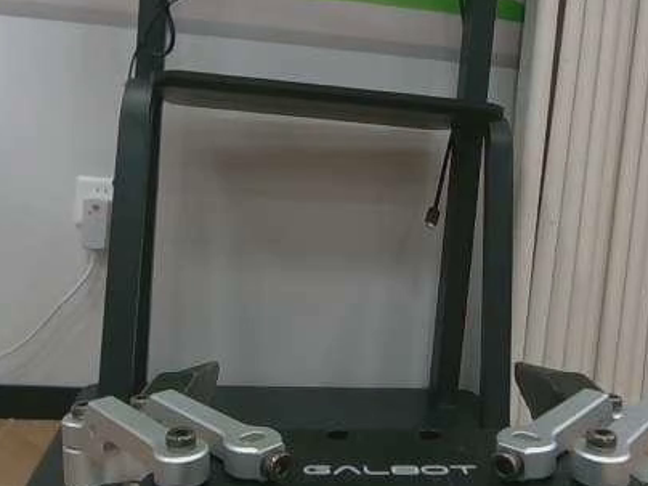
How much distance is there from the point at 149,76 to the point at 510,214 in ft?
1.800

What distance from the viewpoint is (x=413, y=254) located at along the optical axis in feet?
3.843

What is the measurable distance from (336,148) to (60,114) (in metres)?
0.473

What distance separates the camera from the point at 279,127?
110.9cm

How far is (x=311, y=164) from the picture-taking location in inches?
44.29

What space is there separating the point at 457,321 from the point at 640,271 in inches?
12.87

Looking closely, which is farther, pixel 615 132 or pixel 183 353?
pixel 183 353

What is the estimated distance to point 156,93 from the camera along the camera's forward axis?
34.63 inches

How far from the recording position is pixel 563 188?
103.1 cm

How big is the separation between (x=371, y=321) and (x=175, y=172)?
44.6 centimetres

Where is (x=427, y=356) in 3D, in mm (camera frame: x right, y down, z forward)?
(197, 217, 1199)

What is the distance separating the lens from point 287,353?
3.818 ft

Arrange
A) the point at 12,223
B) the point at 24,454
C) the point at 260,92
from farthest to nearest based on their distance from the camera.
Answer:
the point at 12,223
the point at 24,454
the point at 260,92

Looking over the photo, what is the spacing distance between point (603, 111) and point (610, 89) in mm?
39

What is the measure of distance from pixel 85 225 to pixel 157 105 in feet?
0.891

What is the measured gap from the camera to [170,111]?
1.084 meters

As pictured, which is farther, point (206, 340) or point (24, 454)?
point (206, 340)

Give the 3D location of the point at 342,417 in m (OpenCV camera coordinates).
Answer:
(0.030, 0.279, 1.009)

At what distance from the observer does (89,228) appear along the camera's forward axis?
1.062m

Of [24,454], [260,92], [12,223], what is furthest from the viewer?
[12,223]

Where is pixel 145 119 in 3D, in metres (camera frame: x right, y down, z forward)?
(-0.237, -0.164, 0.835)

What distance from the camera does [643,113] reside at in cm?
103.5

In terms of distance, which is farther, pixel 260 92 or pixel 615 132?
pixel 615 132
